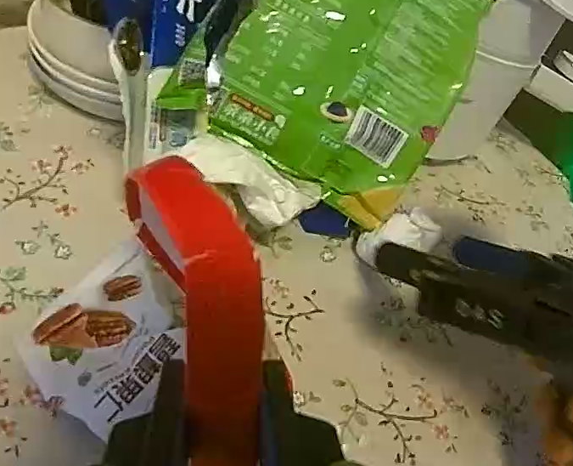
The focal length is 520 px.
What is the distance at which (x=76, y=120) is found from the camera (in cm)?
31.7

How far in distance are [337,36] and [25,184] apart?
19.4 cm

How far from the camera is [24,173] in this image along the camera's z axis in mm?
274

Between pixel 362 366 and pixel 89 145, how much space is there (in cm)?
20.8

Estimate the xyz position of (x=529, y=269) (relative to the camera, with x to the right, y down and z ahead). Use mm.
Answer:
(144, 20, 285)

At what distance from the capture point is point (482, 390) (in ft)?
0.935

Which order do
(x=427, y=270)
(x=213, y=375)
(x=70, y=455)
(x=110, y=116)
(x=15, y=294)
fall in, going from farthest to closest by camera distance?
(x=110, y=116) → (x=427, y=270) → (x=15, y=294) → (x=70, y=455) → (x=213, y=375)

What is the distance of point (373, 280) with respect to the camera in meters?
0.313

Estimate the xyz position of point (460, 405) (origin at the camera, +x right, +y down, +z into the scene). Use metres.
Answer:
(0.101, 0.095, 0.273)

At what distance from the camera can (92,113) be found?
0.318m

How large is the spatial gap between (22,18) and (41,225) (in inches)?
10.19

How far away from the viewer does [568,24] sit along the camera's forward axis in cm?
57.5

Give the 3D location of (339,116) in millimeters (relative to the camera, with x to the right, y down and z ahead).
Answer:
(30, -64, 282)

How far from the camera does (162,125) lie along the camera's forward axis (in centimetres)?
27.1

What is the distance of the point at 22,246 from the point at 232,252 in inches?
7.60

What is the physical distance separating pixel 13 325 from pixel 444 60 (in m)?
0.270

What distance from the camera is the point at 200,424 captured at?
10.1cm

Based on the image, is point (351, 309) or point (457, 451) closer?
point (457, 451)

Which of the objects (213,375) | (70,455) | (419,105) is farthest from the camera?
(419,105)

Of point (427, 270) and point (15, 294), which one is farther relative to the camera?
point (427, 270)

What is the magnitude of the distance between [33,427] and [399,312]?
0.684ft

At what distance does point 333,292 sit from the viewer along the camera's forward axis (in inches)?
11.66

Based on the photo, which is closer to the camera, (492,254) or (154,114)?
(154,114)
